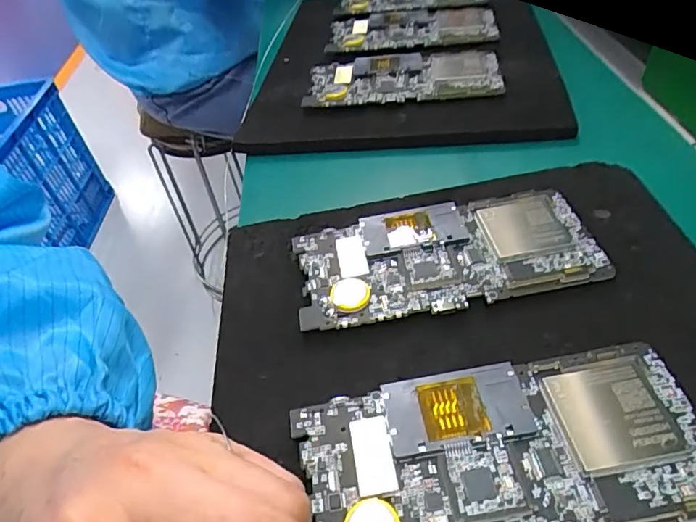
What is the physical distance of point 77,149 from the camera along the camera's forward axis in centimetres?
153.9

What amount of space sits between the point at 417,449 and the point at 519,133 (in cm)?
24.2

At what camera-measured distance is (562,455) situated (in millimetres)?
190

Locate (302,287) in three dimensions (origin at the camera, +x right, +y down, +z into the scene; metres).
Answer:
(-0.024, 0.014, 0.268)

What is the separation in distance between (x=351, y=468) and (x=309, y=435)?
0.023m

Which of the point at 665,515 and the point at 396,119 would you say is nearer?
the point at 665,515

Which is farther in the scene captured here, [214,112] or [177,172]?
[177,172]

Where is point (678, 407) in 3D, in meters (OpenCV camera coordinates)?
(0.128, 0.057, 0.197)

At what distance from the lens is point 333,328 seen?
0.246 metres

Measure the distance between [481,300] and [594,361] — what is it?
0.184ft

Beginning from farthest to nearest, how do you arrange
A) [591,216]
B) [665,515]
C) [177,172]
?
1. [177,172]
2. [591,216]
3. [665,515]

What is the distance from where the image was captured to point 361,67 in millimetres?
403

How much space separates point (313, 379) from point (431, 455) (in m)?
0.068

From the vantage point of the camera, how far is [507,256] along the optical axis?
258mm

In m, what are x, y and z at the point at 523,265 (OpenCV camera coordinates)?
(0.088, 0.002, 0.256)

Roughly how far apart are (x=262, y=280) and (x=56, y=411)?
0.405 ft

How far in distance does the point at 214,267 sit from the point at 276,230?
109.4 cm

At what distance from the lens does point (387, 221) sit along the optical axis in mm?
288

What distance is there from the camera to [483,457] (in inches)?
7.60

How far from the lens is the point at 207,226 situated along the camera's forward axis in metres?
1.286

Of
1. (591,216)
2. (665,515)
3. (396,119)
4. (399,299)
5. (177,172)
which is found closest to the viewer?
(665,515)

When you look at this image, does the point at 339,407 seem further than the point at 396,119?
No

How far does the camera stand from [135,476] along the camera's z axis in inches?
5.32
